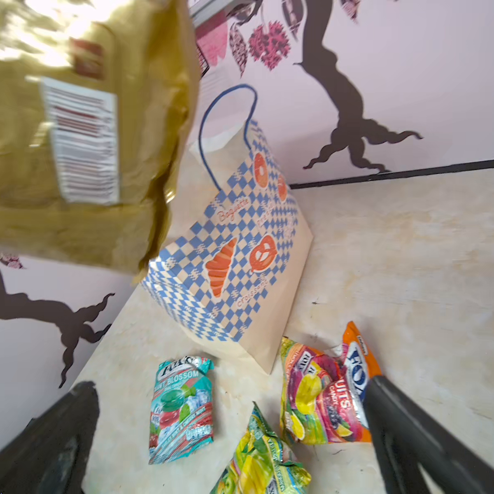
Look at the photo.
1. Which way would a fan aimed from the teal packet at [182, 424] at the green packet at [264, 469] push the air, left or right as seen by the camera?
Right.
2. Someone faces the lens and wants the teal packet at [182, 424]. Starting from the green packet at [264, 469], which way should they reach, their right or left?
Right.
